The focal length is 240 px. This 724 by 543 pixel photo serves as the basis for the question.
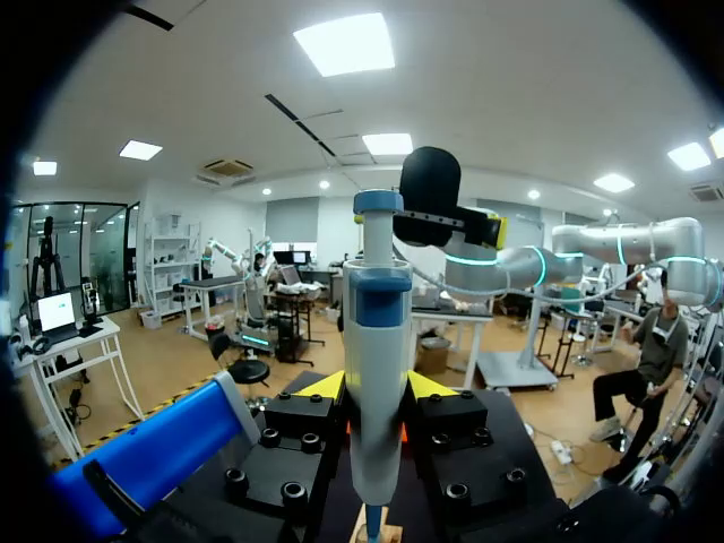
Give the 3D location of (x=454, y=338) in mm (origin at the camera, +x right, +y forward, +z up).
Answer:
(1144, 3229, -789)

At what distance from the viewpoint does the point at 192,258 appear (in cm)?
377.4

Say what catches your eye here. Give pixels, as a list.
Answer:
- pipette [376, 339]

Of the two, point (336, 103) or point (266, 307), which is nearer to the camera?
point (336, 103)

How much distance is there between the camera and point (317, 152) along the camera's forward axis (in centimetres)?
304.0

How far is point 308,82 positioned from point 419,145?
1.79 meters

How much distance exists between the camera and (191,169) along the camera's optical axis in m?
2.80

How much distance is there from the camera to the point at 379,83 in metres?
1.50

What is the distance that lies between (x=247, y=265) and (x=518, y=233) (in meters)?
5.45

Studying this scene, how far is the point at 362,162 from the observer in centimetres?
352.2

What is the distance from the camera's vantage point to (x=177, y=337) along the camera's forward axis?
8.042 feet

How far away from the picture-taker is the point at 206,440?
0.16 meters

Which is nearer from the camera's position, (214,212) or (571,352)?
(571,352)

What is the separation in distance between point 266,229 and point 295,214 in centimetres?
94.0

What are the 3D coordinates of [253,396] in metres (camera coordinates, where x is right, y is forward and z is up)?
(-0.970, 1.620, -0.917)

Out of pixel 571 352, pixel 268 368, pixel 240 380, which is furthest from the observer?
pixel 571 352

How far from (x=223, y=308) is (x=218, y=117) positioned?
3.69 m

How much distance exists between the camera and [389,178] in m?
3.99
